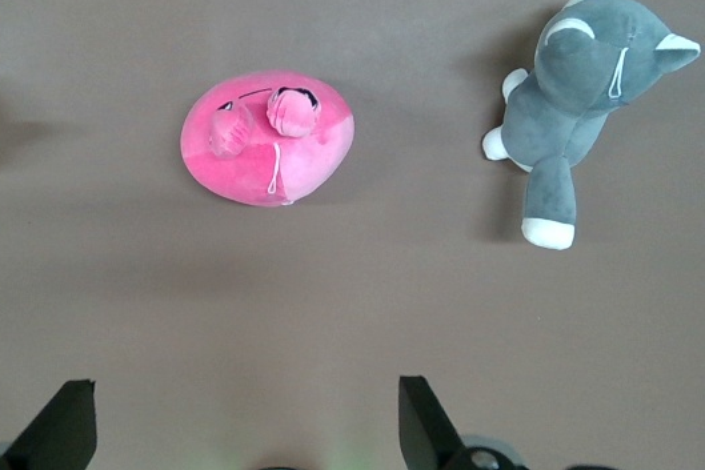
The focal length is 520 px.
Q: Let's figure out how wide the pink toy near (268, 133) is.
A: ~18.0 centimetres
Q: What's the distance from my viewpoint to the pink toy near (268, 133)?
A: ~49.5 centimetres
